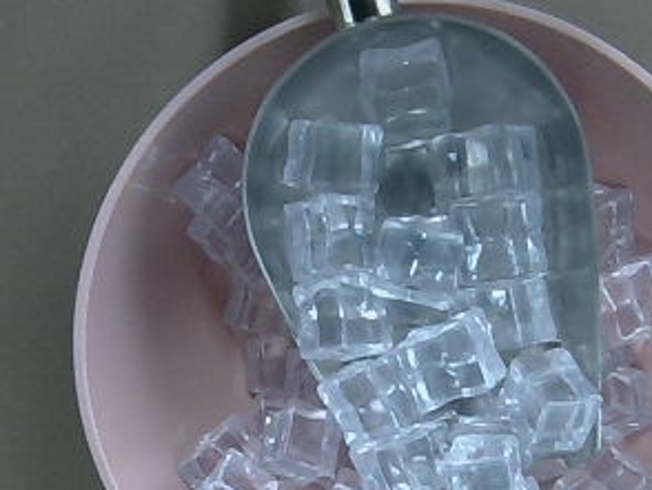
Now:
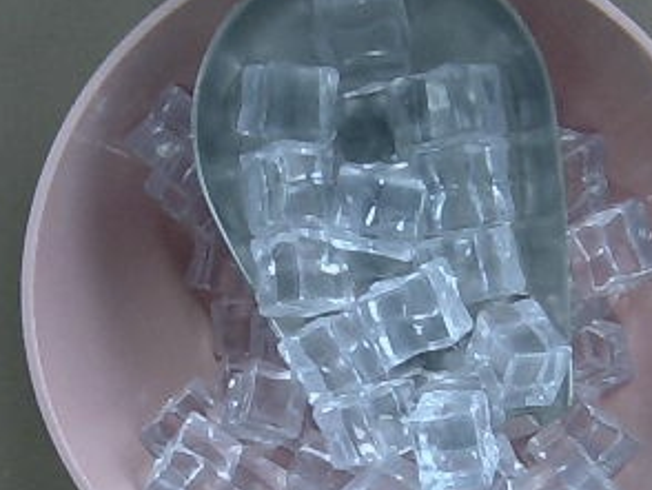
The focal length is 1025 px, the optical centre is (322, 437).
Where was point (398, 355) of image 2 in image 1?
[434, 401]
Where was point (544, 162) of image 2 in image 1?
[578, 217]
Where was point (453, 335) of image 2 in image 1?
[488, 383]
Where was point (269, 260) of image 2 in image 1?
[310, 305]
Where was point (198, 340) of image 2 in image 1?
[233, 377]
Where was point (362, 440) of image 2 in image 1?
[396, 479]
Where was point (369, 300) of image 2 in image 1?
[407, 347]
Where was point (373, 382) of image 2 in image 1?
[409, 425]
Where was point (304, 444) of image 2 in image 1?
[338, 482]
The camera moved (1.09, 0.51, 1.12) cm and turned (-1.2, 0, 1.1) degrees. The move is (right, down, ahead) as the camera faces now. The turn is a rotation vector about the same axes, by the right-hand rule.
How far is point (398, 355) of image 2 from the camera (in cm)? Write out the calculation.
Same point in image 1: (434, 401)
Lens distortion: small
Corrected for the turn = (434, 401) rotated by (1.2, 0, -1.1) degrees = (433, 377)
Disparity in x = 433 - 398 = 35 px
Pixels from centre = 433 - 322 = 111 px
Depth = (focal length · move right - pixels from centre · move ahead) / disparity = (1025 · 1.09 - 111 · 1.12) / 35 = (1117.25 - 124.32) / 35 = 992.93 / 35 = 28.4 cm
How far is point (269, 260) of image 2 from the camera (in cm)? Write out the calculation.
Same point in image 1: (310, 305)
Lens distortion: small
Corrected for the turn = (310, 305) rotated by (1.2, 0, -1.1) degrees = (307, 283)
Disparity in x = 307 - 269 = 38 px
Pixels from centre = 307 - 322 = -15 px
Depth = (focal length · move right - pixels from centre · move ahead) / disparity = (1025 · 1.09 - (-15) · 1.12) / 38 = (1117.25 - (-16.8)) / 38 = 1134.05 / 38 = 29.8 cm
